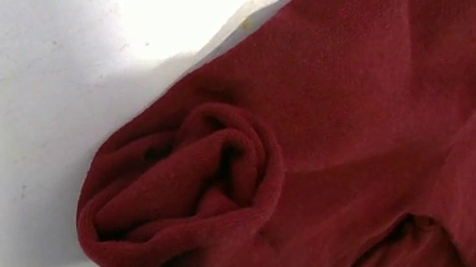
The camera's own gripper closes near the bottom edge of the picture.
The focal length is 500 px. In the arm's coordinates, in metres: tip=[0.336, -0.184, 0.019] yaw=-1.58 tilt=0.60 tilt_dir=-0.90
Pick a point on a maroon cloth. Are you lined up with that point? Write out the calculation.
Maroon cloth: at (353, 169)
Where the gripper would land if lowered vertically: (147, 243)
Error right in the image ≈ 0.074 m
Error up in the image ≈ 0.015 m
Image right, in the arm's axes = (cos(yaw), sin(yaw)) = (cos(-1.58), sin(-1.58)) = (-0.009, -1.000)
Image up, in the arm's axes = (-sin(yaw), cos(yaw)) = (1.000, -0.009)
Move = error right × image right + error up × image up = 0.074 × (-0.009, -1.000) + 0.015 × (1.000, -0.009) = (0.014, -0.074) m
Goal = tip + move = (0.336, -0.184) + (0.014, -0.074) = (0.350, -0.258) m
Distance to move = √(0.014² + (-0.074)²) = 0.075 m
Lined up (within 0.02 m)? 0.075 ≥ 0.02, so no
